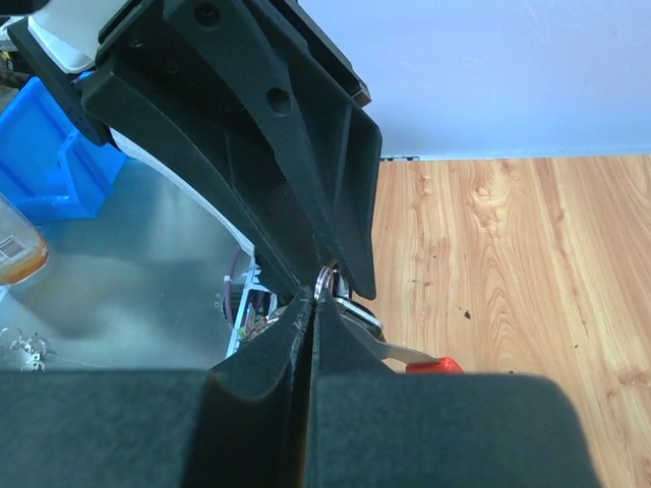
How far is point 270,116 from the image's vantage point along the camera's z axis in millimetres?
147

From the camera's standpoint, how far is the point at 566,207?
21.73 inches

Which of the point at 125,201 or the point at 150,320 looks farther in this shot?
the point at 125,201

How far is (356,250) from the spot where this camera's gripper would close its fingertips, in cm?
2.7

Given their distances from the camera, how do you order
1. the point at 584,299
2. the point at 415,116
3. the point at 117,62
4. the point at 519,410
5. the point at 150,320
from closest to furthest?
1. the point at 519,410
2. the point at 117,62
3. the point at 584,299
4. the point at 150,320
5. the point at 415,116

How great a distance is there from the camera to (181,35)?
145 millimetres

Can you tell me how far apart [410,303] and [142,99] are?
0.403 metres

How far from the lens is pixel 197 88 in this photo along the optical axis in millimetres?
163

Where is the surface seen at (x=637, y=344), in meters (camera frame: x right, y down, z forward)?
(0.315, 0.101, 0.434)

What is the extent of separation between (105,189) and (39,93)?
0.203 meters

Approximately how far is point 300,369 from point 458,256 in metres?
0.477

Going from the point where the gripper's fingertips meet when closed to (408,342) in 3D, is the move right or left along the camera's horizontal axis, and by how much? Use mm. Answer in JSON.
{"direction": "right", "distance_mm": 93}

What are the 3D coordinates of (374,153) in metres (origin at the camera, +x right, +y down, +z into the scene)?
(0.022, -0.041, 0.196)

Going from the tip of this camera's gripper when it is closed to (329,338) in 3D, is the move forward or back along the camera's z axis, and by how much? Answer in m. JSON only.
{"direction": "back", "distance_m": 0.052}

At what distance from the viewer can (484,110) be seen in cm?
63.4

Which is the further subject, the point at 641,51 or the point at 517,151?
the point at 517,151

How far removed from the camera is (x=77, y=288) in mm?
580

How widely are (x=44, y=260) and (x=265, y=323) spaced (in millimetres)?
340

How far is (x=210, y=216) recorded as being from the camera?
0.628 metres

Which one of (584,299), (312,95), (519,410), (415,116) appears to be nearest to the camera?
(519,410)

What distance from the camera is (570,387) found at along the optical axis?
418 mm

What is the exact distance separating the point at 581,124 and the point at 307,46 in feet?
2.015

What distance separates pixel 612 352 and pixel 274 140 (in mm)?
441

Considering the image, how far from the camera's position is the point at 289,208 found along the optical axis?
18.8cm

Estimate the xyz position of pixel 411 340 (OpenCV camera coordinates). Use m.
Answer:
(0.093, 0.104, 0.473)

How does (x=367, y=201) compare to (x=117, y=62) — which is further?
(x=367, y=201)

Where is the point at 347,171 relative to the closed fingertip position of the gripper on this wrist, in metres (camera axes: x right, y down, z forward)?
(0.013, -0.049, 0.032)
